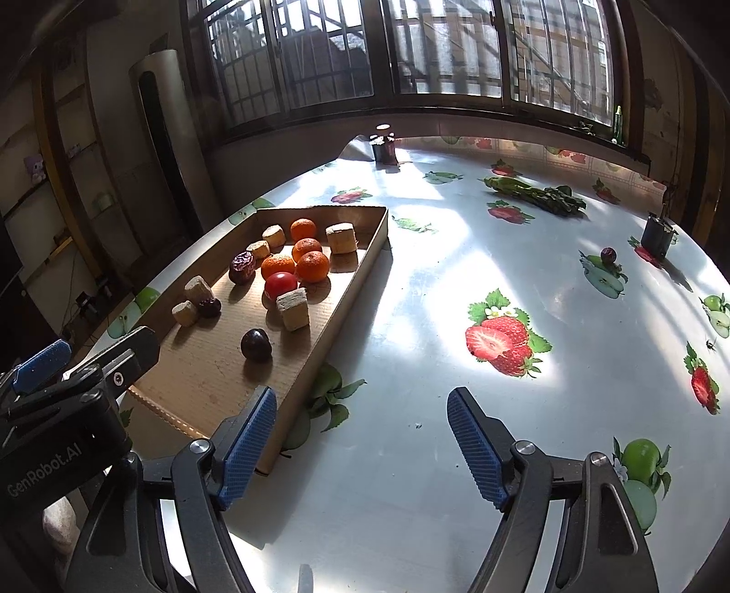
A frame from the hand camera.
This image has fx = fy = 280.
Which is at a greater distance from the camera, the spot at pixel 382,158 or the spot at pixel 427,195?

the spot at pixel 382,158

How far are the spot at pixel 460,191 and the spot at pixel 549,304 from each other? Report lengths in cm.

29.8 cm

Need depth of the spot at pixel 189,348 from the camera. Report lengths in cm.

23.6 cm

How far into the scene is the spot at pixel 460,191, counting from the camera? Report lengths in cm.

43.5 cm

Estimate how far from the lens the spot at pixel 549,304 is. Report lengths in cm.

22.0 cm

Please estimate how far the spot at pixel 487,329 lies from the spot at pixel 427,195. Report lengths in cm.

29.8 cm

